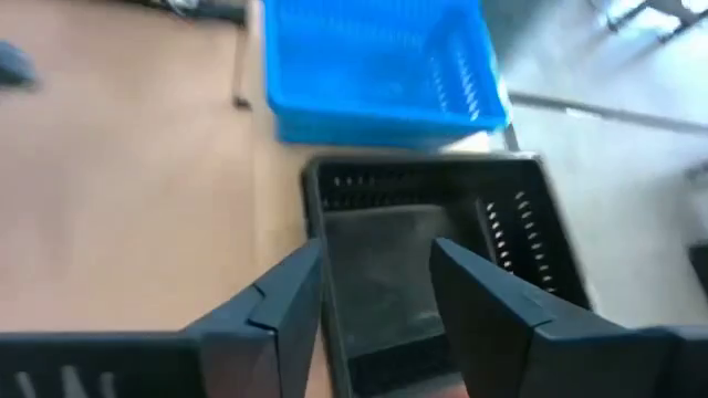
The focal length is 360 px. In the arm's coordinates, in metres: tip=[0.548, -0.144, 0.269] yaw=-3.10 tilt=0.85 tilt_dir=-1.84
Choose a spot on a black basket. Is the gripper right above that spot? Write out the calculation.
Black basket: at (387, 265)
Where the gripper would land: (271, 332)
Error right in the image ≈ 0.122 m
Error up in the image ≈ 0.075 m
Image right, in the arm's axes = (cos(yaw), sin(yaw)) = (cos(-3.10), sin(-3.10)) = (-0.999, -0.042)
Image up, in the arm's axes = (-sin(yaw), cos(yaw)) = (0.042, -0.999)
Move = error right · image right + error up · image up = 0.122 · (-0.999, -0.042) + 0.075 · (0.042, -0.999) = (-0.119, -0.080) m
Target = tip + move = (0.548, -0.144) + (-0.119, -0.080) = (0.429, -0.224) m
Length of the move = √((-0.119)² + (-0.080)²) = 0.143 m
Lined up (within 0.02 m)? 0.143 ≥ 0.02, so no
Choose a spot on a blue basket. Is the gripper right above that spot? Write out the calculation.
Blue basket: at (376, 66)
Where the gripper would land: (271, 332)
Error right in the image ≈ 0.109 m
Error up in the image ≈ 0.355 m
Image right, in the arm's axes = (cos(yaw), sin(yaw)) = (cos(-3.10), sin(-3.10)) = (-0.999, -0.042)
Image up, in the arm's axes = (-sin(yaw), cos(yaw)) = (0.042, -0.999)
Move = error right · image right + error up · image up = 0.109 · (-0.999, -0.042) + 0.355 · (0.042, -0.999) = (-0.094, -0.359) m
Target = tip + move = (0.548, -0.144) + (-0.094, -0.359) = (0.454, -0.503) m
Length of the move = √((-0.094)² + (-0.359)²) = 0.371 m
Lined up (within 0.02 m)? 0.371 ≥ 0.02, so no
